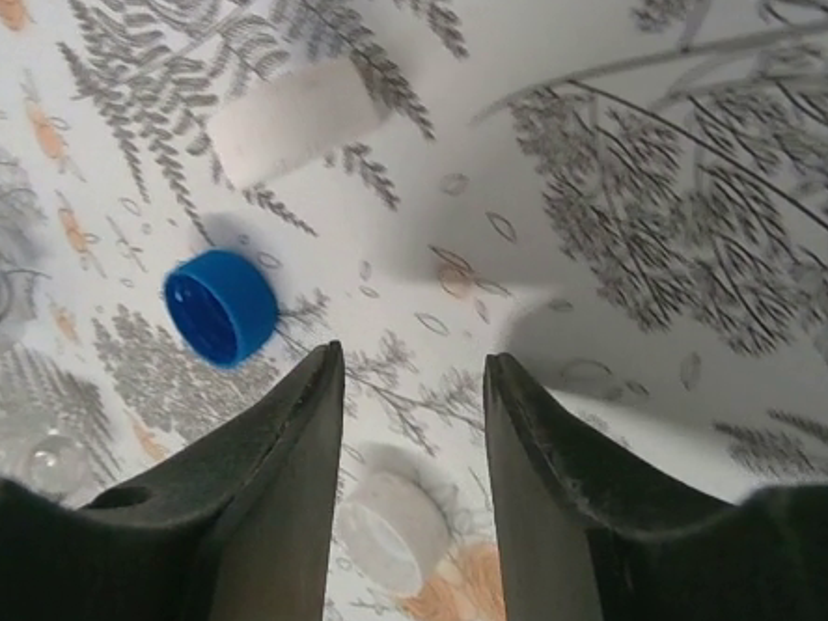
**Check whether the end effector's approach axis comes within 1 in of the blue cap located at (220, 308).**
no

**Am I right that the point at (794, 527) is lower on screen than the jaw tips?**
yes

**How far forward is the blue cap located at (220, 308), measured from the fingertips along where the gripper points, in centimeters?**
4.0 cm

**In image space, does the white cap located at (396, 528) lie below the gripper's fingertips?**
yes

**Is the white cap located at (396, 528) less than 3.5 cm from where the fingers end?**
no

